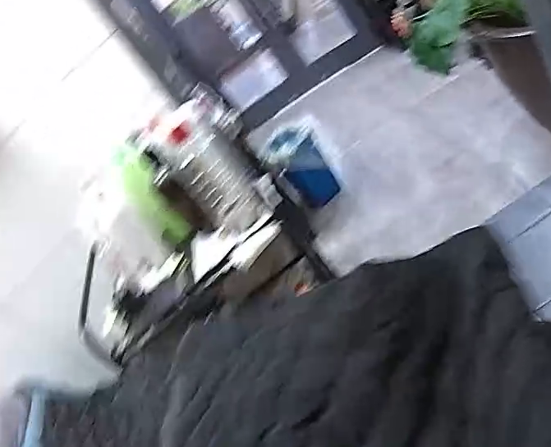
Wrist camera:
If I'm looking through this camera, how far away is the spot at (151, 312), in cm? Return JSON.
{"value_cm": 76.6}
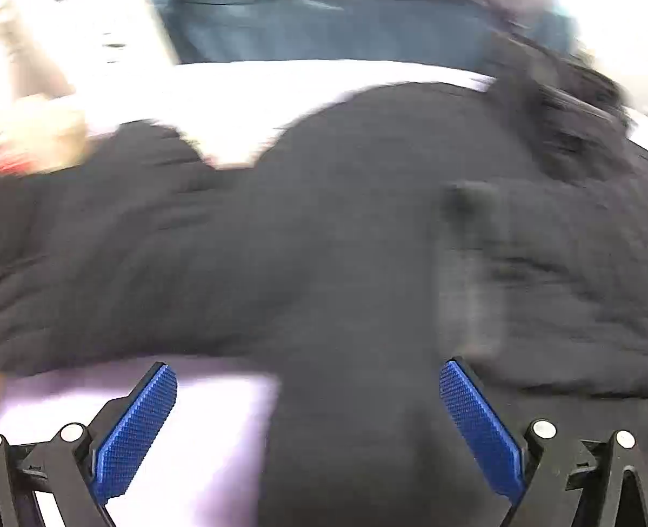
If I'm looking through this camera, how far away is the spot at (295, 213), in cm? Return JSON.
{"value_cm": 20.2}
